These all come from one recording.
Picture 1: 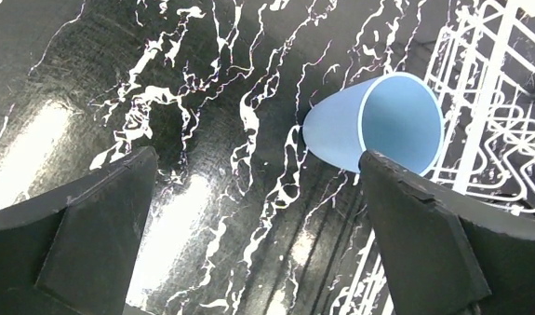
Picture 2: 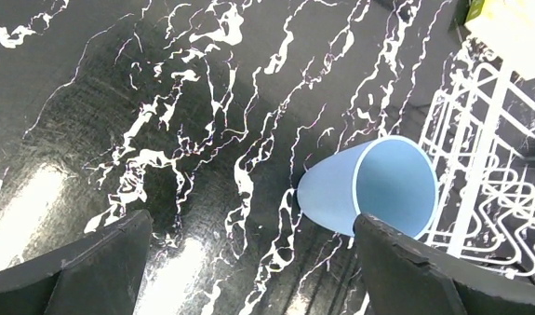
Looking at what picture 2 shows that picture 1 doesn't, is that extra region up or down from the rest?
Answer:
up
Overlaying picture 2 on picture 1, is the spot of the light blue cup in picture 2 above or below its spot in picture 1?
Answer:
below
